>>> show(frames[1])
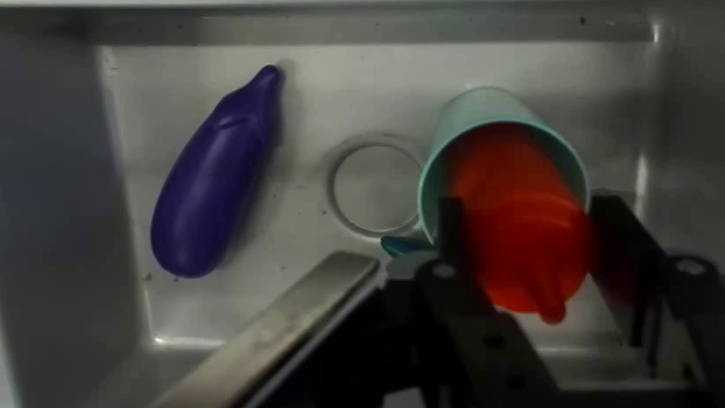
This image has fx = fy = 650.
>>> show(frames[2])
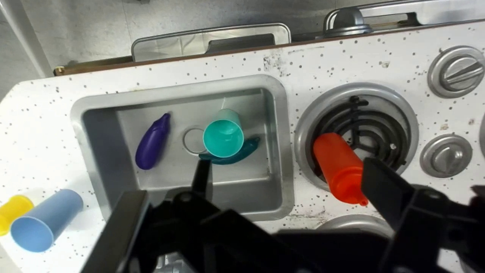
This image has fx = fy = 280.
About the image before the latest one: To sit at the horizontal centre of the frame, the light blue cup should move left.
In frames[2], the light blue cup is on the left.
